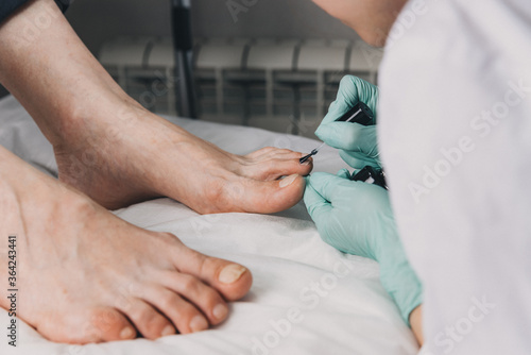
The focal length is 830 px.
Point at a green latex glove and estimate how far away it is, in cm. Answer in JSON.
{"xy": [363, 231], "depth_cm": 76.7}
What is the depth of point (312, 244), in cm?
82.1
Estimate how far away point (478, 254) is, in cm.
60.4
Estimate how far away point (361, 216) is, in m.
0.773
